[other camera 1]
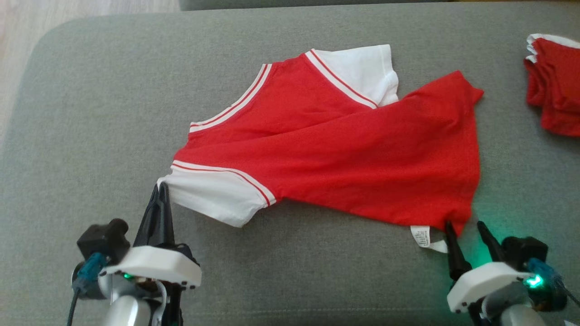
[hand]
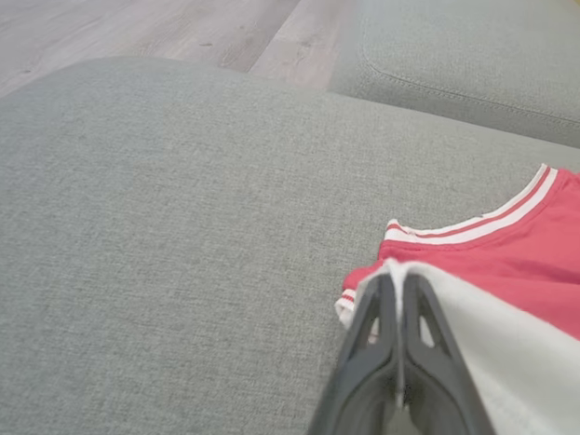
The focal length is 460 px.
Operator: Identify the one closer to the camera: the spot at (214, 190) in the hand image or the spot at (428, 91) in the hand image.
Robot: spot at (214, 190) in the hand image
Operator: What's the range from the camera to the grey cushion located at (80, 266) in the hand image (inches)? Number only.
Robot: 9
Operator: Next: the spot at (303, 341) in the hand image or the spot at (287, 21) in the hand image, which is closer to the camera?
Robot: spot at (303, 341) in the hand image
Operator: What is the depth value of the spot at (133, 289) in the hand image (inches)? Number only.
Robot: 9
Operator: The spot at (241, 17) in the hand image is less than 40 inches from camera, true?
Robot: no
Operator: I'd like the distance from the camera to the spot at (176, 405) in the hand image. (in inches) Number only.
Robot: 7
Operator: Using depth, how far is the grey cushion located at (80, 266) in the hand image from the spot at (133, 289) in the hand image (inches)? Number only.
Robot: 1
